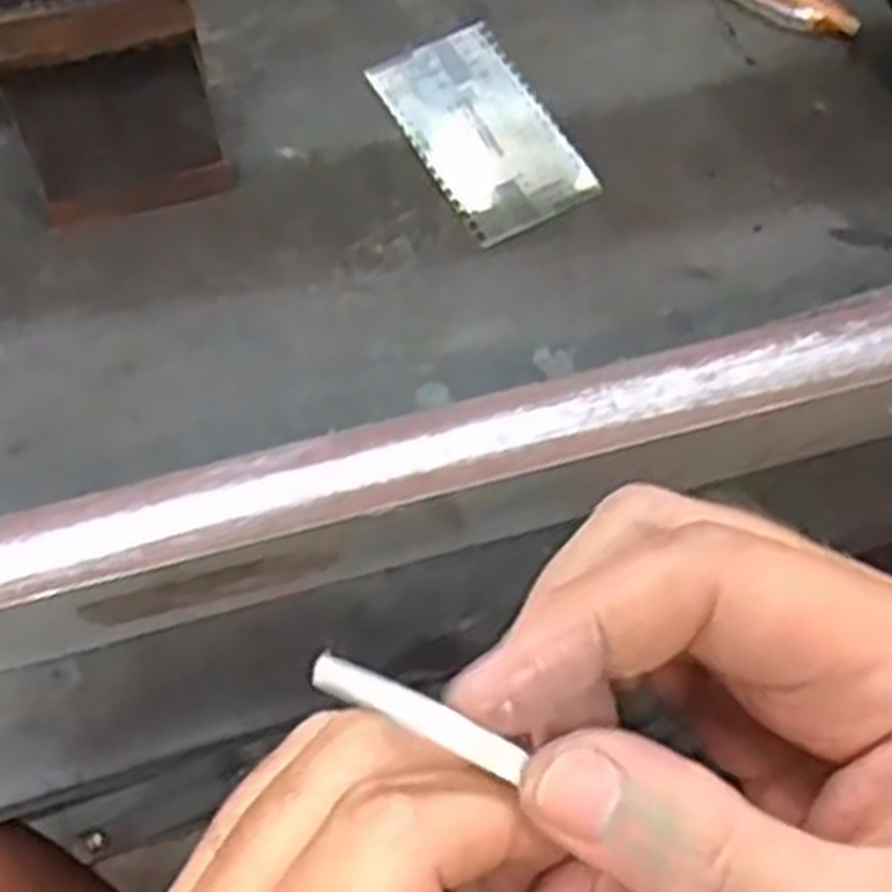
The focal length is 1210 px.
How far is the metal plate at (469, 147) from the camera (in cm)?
44.4
